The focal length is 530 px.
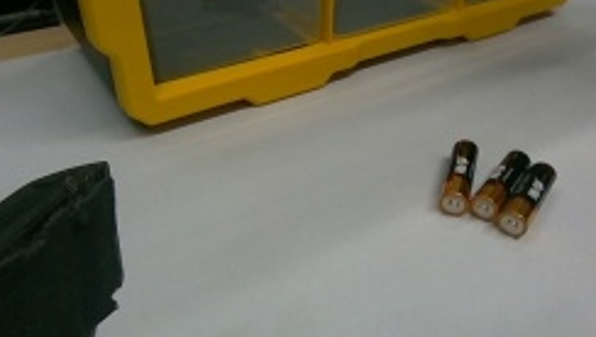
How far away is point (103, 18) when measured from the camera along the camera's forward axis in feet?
0.841

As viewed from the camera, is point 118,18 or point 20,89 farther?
point 20,89

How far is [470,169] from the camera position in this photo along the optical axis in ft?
0.867

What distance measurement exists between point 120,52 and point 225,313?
0.143 meters

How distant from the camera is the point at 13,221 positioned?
72 millimetres

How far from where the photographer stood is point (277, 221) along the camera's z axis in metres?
0.251

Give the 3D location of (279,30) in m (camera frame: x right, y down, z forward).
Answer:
(-0.011, -0.085, 0.329)

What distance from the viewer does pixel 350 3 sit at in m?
0.345

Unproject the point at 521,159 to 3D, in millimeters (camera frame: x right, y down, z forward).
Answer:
(116, -4, 267)

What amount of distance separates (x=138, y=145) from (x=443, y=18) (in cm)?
23.7

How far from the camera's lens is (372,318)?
0.207m

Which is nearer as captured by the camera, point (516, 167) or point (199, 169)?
point (516, 167)

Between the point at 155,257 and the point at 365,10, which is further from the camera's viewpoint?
the point at 365,10

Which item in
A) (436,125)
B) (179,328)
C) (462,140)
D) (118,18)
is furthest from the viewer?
(436,125)

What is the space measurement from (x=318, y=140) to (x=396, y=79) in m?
0.092

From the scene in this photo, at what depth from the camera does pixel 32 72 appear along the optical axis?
0.365 m

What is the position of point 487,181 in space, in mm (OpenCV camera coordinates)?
(93, 7, 256)

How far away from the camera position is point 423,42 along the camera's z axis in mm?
410

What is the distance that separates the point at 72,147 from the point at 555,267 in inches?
9.96

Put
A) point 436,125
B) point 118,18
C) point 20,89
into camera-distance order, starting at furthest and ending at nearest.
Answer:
point 20,89 > point 436,125 > point 118,18

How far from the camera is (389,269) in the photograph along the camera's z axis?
0.227 metres

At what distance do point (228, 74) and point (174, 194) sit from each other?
0.086 meters

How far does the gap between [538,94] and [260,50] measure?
0.189 meters
